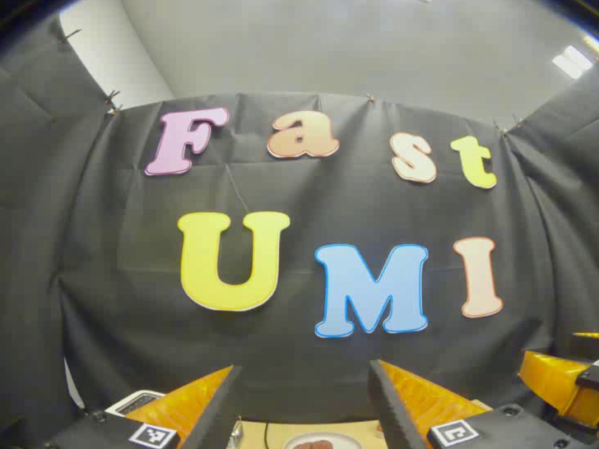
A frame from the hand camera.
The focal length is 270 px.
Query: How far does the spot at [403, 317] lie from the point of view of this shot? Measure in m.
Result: It's about 0.71 meters away.
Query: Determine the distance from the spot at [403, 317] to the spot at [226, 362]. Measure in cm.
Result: roughly 56 centimeters
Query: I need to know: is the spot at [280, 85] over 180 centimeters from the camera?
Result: Yep.
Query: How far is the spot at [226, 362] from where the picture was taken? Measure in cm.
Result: It's roughly 66 centimeters from the lens.
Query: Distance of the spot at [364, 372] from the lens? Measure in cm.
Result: Its depth is about 66 centimeters.
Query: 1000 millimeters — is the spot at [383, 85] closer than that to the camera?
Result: Nope.
